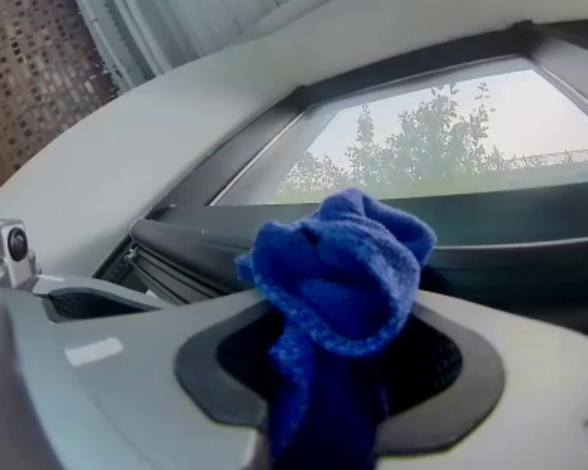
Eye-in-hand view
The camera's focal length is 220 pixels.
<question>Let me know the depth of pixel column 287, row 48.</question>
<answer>Looks like 76.6 cm.</answer>
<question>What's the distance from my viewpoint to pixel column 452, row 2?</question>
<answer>Around 34.9 cm.</answer>
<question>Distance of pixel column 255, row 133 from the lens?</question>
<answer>It's 73.1 cm away.</answer>
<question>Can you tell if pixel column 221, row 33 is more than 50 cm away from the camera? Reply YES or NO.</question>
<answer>YES</answer>
